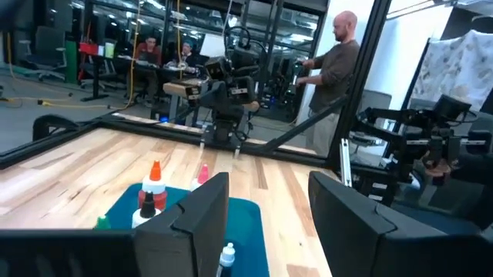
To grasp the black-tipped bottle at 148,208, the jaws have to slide left.
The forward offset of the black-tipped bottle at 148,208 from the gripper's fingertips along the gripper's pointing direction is 0.107 m.
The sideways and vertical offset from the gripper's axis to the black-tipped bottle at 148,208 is 0.107 m to the left and 0.089 m down.
